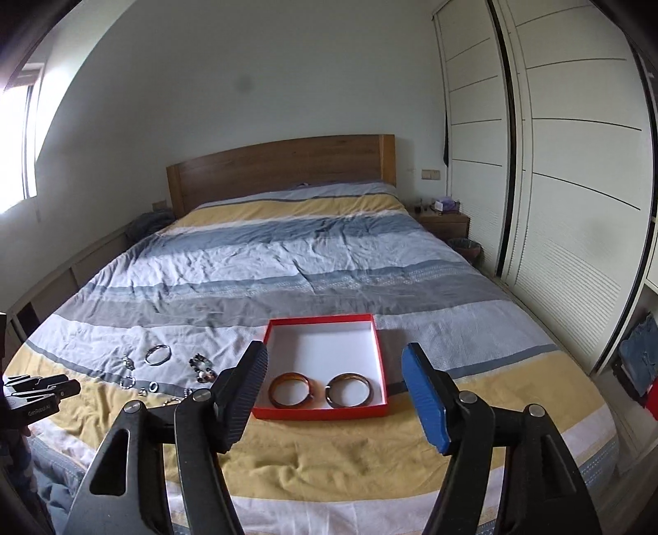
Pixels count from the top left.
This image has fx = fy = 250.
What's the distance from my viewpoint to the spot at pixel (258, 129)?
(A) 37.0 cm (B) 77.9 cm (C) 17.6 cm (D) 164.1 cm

(D)

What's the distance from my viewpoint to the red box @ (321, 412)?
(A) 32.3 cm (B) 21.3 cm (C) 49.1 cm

(A)

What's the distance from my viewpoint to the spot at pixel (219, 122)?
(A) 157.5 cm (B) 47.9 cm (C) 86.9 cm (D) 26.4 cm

(A)

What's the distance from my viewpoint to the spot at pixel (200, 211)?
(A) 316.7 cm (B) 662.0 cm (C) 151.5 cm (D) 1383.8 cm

(C)

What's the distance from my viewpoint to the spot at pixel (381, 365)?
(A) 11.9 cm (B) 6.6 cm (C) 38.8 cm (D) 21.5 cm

(C)

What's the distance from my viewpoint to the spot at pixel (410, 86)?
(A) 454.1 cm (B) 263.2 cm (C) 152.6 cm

(C)

